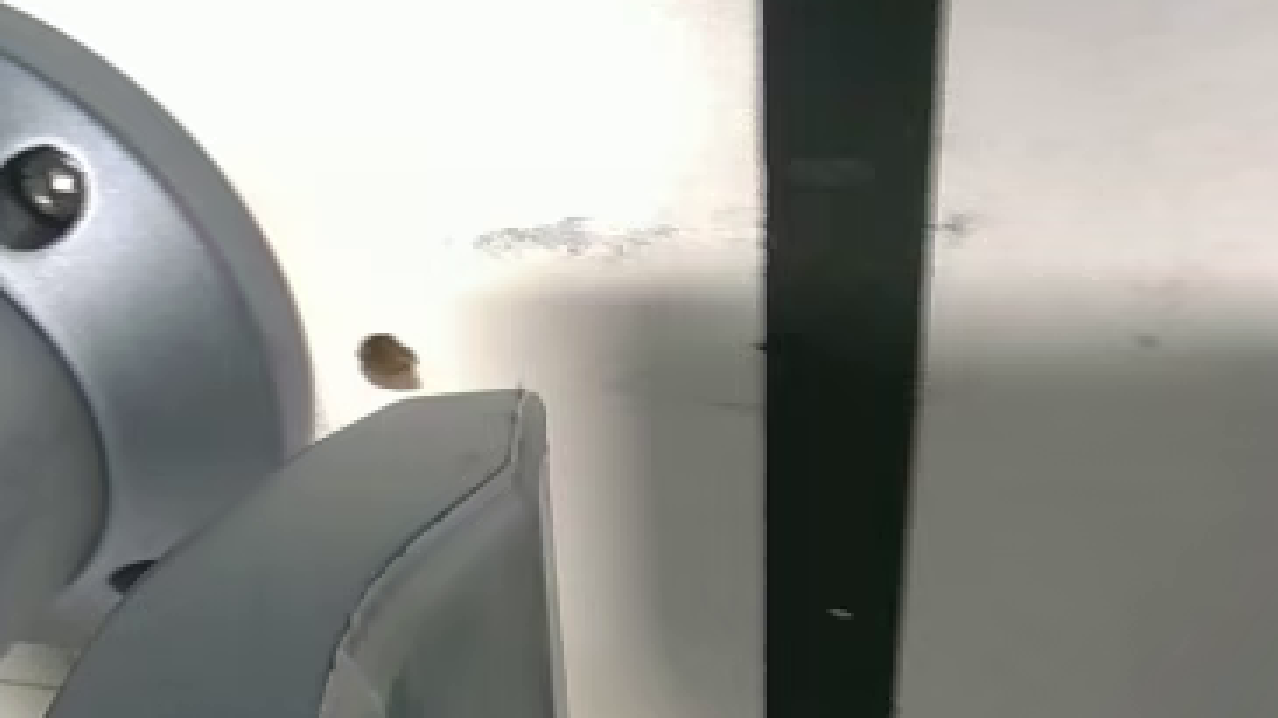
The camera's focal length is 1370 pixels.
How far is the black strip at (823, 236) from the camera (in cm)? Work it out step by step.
Actual size ≈ 1.9 cm
Opposite edges: (765, 236), (929, 236)
Size in the image = 929 − 765 = 164 px
Distance = focal length × actual size ÷ size in the image = 1370 × 1.9 ÷ 164 = 15.9 cm
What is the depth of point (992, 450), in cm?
17.8
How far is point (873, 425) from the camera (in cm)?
18.0
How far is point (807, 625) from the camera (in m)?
0.202
